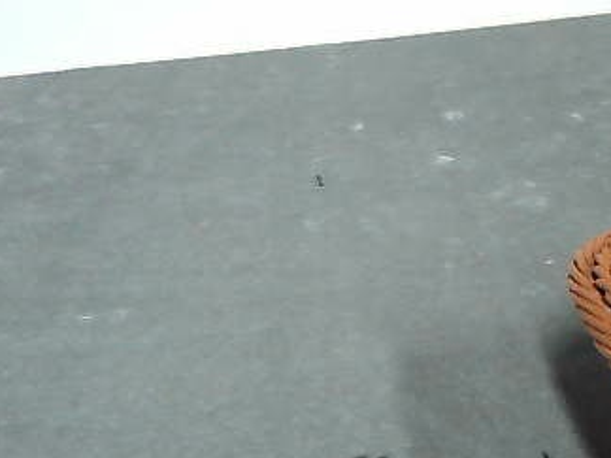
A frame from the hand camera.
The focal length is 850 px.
**Does the surface at 442,377 lie beyond 20 cm of the camera?**
yes

**Report the depth value at the surface at 351,285.**
~40.9 cm

**What's the range from the camera to the surface at 257,185?**
~52.2 cm

**Can you tell me whether the surface at 455,430 or the surface at 153,210 is closer to the camera?**
the surface at 455,430

**Looking at this photo, what's the depth of the surface at 347,155?**
~54.8 cm

